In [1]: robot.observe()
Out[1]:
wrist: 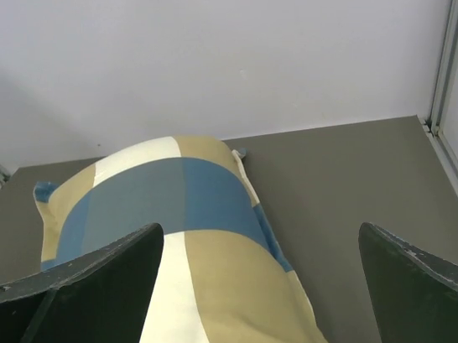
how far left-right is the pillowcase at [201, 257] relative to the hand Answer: Left 6.3 cm.
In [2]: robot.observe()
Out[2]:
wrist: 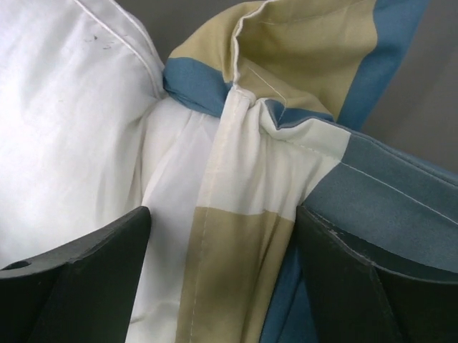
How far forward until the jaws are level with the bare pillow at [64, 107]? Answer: Approximately 4.1 cm.
